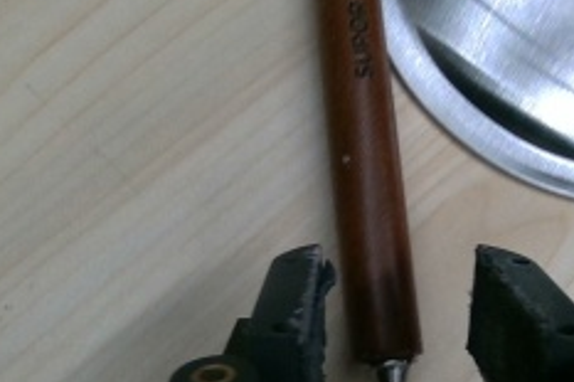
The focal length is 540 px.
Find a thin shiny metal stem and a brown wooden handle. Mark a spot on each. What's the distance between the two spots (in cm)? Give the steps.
Thin shiny metal stem: pixel (392, 368), depth: about 12.7 cm
Brown wooden handle: pixel (358, 80), depth: about 13.7 cm
Offset across the image: about 7.2 cm
Depth offset = 13.7 - 12.7 = 1.0 cm
Total distance = sqrt(offset across the image^2 + depth offset^2) = sqrt(7.2^2 + 1.0^2) = 7.3 cm
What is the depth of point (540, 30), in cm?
15.5
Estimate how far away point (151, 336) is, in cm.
13.2
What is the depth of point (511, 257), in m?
0.09
